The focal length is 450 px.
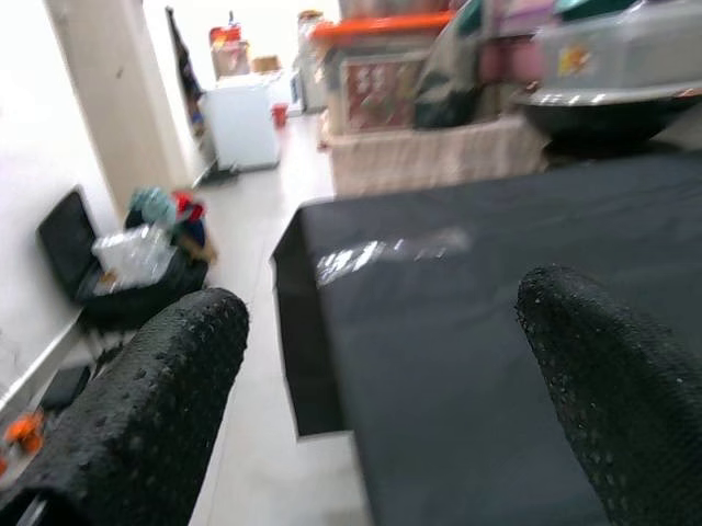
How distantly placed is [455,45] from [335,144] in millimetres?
381

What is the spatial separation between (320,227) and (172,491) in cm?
50.7

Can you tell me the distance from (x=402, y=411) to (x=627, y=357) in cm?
23.0

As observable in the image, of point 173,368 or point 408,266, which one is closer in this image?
point 173,368

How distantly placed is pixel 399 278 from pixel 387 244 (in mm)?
80

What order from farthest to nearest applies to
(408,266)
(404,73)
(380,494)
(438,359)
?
1. (404,73)
2. (408,266)
3. (438,359)
4. (380,494)

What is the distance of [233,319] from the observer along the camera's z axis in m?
0.09

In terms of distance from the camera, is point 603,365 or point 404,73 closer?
point 603,365

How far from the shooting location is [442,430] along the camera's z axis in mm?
266

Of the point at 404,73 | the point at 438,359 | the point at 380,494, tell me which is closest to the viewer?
the point at 380,494

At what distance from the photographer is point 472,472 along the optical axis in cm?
23.9

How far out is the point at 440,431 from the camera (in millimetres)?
265

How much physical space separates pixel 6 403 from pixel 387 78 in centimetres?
134.3

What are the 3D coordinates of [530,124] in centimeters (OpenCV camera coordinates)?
(36.2, -28.5, 94.1)

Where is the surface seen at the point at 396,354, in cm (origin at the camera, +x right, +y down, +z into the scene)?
(2.8, 7.0, 33.1)

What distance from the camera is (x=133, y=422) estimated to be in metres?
0.06

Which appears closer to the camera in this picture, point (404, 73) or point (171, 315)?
point (171, 315)

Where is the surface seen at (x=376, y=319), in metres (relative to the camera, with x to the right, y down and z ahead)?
(0.016, 0.050, 0.374)

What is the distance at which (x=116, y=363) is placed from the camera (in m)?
0.07

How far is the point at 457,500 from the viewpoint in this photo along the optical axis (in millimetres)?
226

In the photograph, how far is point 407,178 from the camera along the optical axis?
1153 mm

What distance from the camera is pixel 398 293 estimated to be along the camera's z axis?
1.335 feet

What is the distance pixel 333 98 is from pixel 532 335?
3.603 feet
